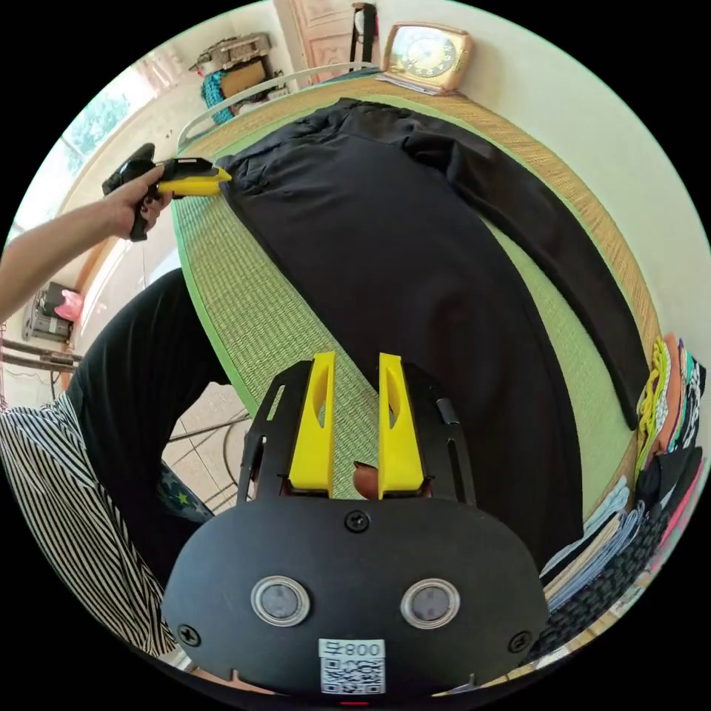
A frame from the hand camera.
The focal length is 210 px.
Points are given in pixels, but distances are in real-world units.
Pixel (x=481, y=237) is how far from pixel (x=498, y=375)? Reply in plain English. Best guess: 0.141 m.
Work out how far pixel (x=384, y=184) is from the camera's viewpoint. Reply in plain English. Maybe 0.177 m.
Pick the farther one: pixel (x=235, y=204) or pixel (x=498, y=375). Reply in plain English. Pixel (x=235, y=204) is farther.
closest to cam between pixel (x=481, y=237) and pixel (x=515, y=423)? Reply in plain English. Pixel (x=515, y=423), it seems.
